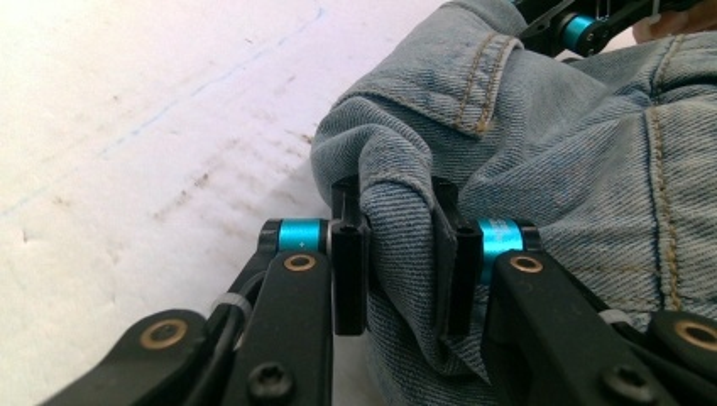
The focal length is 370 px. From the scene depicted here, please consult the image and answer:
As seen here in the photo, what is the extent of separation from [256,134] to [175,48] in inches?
2.97

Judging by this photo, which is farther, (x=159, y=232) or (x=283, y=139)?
(x=283, y=139)

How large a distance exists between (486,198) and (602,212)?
0.092 feet

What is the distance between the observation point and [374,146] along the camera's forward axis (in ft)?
0.302

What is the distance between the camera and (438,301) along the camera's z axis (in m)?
0.085

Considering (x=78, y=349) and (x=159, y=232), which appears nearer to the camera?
(x=78, y=349)

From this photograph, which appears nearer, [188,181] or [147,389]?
[147,389]

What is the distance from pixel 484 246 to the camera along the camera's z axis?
3.23 inches

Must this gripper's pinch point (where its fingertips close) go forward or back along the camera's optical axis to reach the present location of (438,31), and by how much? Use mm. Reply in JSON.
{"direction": "forward", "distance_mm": 29}

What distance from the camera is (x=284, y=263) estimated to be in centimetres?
7.4

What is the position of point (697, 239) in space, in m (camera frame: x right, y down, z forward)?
(0.068, 0.007, 0.074)

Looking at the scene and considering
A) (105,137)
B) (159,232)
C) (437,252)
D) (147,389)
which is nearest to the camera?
(147,389)

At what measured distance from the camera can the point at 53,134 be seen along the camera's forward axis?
14.4cm

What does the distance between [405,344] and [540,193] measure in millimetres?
53

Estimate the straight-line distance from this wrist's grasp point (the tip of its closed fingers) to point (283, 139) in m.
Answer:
0.075

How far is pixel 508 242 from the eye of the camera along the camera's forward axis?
0.271 ft

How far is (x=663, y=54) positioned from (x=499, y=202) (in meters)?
0.083

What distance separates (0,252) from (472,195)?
0.145 m

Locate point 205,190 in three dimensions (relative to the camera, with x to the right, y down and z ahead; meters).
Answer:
(-0.059, -0.005, 0.141)

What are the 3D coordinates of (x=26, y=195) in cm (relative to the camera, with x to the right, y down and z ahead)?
(-11.6, -0.3, 12.7)

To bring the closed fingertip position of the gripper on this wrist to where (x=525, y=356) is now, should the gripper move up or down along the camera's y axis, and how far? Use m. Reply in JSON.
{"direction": "down", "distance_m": 0.018}

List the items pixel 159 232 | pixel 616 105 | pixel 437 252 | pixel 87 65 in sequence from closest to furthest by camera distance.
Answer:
pixel 437 252 → pixel 616 105 → pixel 159 232 → pixel 87 65

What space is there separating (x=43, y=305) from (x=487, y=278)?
12.5 cm

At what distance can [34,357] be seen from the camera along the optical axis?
0.325 feet

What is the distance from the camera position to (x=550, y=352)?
5.2 cm

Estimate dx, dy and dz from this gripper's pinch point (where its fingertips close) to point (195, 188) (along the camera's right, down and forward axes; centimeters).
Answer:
(-7.2, -1.3, 2.7)

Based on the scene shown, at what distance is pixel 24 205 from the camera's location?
0.124 m
